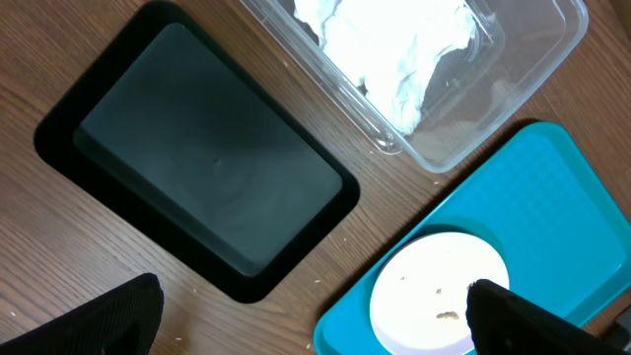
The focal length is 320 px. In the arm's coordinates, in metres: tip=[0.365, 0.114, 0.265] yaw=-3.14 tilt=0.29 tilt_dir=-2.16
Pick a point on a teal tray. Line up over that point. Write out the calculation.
Teal tray: at (533, 202)
Where the gripper would land: (276, 158)
Gap right in the picture ≈ 0.333 m
Gap up in the picture ≈ -0.062 m
Picture right, in the arm's axes = (cos(yaw), sin(yaw)) = (cos(-3.14), sin(-3.14)) = (-1.000, -0.002)
Picture up, in the arm's axes = (-sin(yaw), cos(yaw)) = (0.002, -1.000)
Move = gap right · picture right + gap up · picture up = 0.333 · (-1.000, -0.002) + (-0.062) · (0.002, -1.000) = (-0.333, 0.061) m
Target = tip + move = (0.365, 0.114) + (-0.333, 0.061) = (0.032, 0.175) m
Distance to move = √((-0.333)² + 0.061²) = 0.339 m
Already lined up (within 0.02 m)? 0.339 ≥ 0.02, so no
